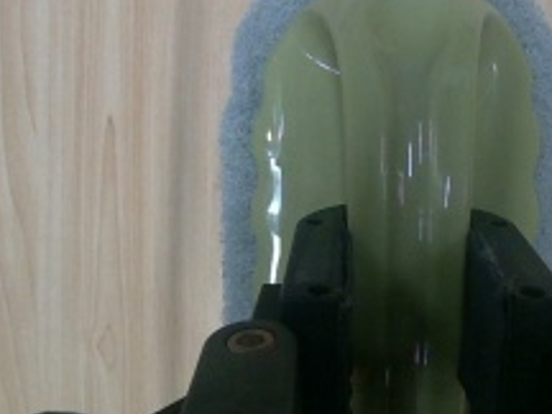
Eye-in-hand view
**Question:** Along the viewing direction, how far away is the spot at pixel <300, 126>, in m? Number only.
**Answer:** 0.104

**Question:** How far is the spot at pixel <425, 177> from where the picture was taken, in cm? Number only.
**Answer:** 9.0

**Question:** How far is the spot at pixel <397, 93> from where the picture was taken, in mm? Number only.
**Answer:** 91

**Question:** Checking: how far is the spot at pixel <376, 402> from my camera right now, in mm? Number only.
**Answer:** 91

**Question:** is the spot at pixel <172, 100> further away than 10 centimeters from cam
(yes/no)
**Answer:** yes

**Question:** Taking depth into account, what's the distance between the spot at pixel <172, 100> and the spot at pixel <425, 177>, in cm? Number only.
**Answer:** 15.8

